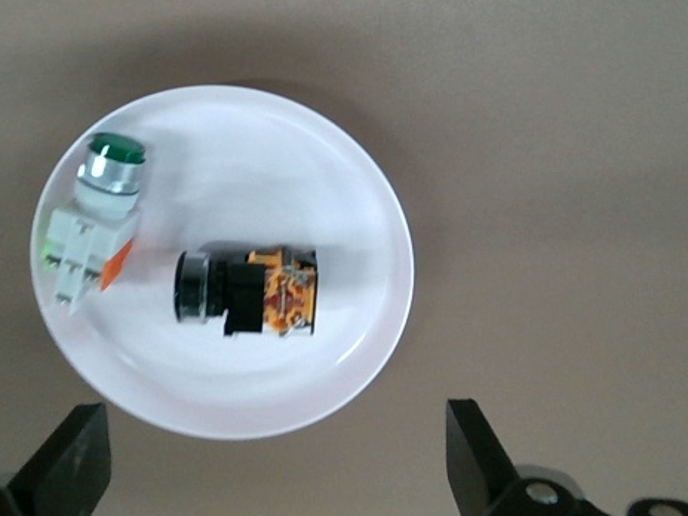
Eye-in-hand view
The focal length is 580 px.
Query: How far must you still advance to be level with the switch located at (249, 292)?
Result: 4.2 inches.
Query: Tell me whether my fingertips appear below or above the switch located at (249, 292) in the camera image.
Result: Below.
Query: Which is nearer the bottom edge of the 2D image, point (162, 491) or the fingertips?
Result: Point (162, 491).
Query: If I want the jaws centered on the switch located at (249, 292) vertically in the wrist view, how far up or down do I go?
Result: Up by 0.2 inches.
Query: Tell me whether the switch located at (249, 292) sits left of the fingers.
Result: Yes.
